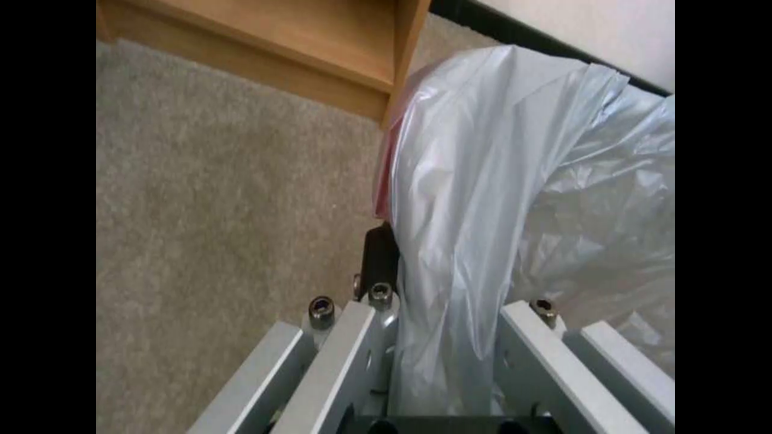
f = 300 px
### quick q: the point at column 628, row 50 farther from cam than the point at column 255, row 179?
Yes

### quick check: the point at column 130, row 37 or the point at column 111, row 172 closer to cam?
The point at column 111, row 172

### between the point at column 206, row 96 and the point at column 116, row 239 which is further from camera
The point at column 206, row 96

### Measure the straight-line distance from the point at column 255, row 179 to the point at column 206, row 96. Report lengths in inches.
~4.5 inches

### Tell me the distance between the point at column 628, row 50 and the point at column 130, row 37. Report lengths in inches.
~39.2 inches

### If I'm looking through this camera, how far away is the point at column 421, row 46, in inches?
~24.0 inches

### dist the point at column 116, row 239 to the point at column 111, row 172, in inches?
~2.4 inches

